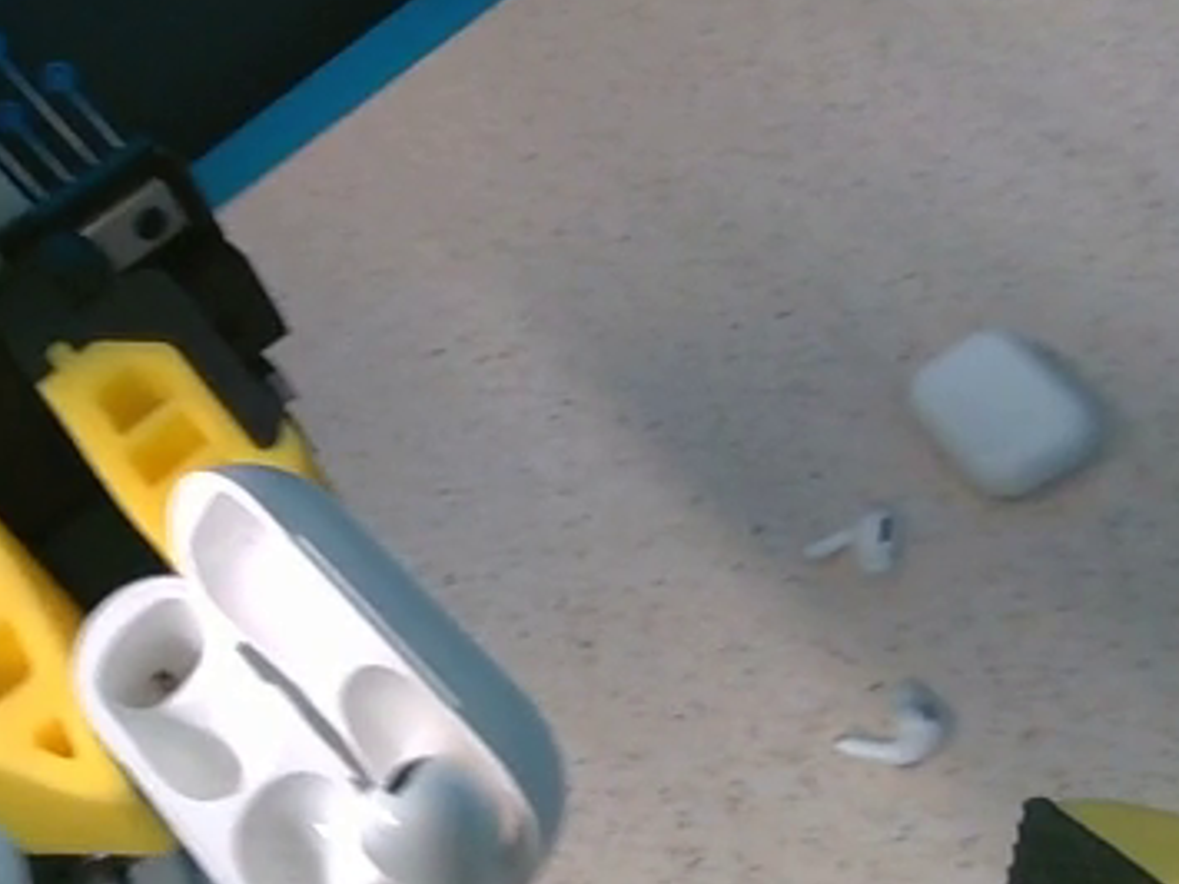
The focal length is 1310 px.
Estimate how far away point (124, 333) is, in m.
0.194
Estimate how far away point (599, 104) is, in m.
0.647
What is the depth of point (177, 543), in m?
0.158
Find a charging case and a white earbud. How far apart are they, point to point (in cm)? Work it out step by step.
Charging case: pixel (280, 579), depth ≈ 14.9 cm
White earbud: pixel (430, 829), depth ≈ 13.0 cm
Offset in the image plane ≈ 2.8 cm
Depth offset = 14.9 - 13.0 = 1.9 cm
Distance = √(offset in the image plane² + depth offset²) = √(2.8² + 1.9²) = 3.4 cm
